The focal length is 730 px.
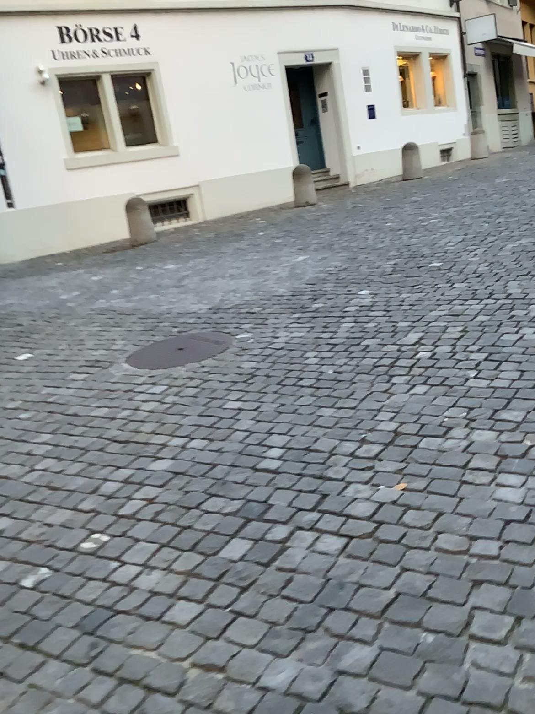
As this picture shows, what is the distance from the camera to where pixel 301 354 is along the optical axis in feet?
14.4

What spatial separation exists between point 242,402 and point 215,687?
6.58ft

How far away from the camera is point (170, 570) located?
2455 mm

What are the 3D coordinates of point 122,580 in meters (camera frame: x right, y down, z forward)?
(-0.48, 0.74, 2.45)

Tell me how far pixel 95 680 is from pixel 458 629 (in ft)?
3.23

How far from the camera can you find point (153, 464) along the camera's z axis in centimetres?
332

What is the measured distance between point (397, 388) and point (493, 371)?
0.47 m

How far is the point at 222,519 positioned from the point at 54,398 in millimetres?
2096

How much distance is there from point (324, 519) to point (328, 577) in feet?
1.11

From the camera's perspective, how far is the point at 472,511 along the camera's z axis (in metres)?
2.45

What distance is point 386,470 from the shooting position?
2.83m

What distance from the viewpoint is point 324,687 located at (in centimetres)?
184

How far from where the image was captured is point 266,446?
3.26m

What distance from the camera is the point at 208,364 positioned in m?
4.52

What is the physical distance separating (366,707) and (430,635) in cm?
29

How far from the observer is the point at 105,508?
2.97 meters

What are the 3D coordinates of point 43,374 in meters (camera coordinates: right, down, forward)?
(-1.52, 0.12, 4.96)

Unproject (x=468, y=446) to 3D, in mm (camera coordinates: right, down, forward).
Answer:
(787, 351, 2892)
